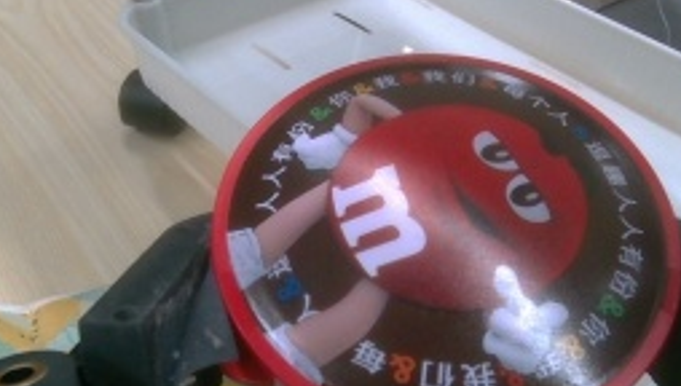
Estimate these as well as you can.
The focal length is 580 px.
> So how far away from us is point column 666, row 368 in this picture in meters? Leave out the unit.
0.084
> What is the depth value of point column 344, row 301 in meters? Leave out the unit.
0.074
> distance camera point column 617, row 253
Report lengths in meters. Leave out the unit.
0.078
